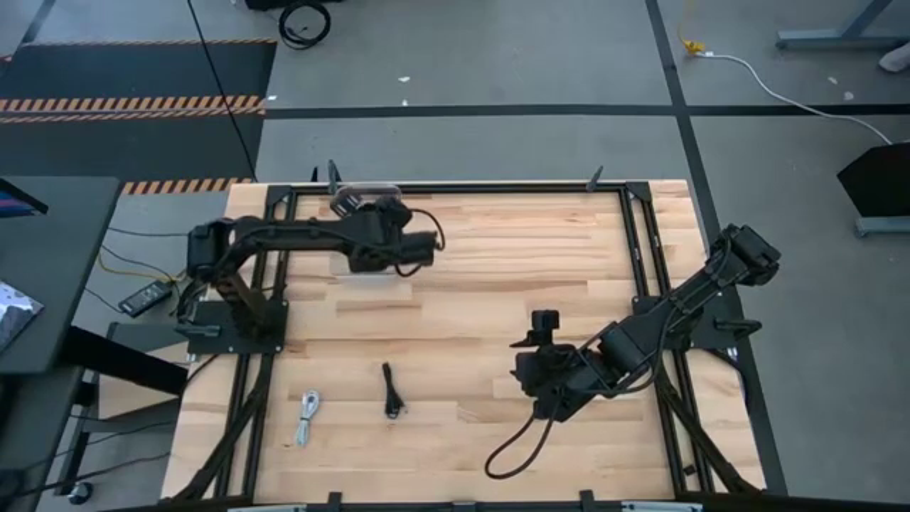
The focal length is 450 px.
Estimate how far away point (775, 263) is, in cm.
66.6
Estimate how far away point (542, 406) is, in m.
0.748
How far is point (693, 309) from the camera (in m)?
0.625
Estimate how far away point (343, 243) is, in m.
0.716
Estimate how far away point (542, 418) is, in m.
0.746
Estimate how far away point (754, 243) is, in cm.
66.8
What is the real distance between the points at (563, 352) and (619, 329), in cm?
12.3
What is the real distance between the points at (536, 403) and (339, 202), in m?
0.499
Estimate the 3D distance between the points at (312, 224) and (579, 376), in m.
0.458
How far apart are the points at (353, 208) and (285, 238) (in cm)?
19.4
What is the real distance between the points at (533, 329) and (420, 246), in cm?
24.2
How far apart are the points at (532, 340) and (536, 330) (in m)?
0.028
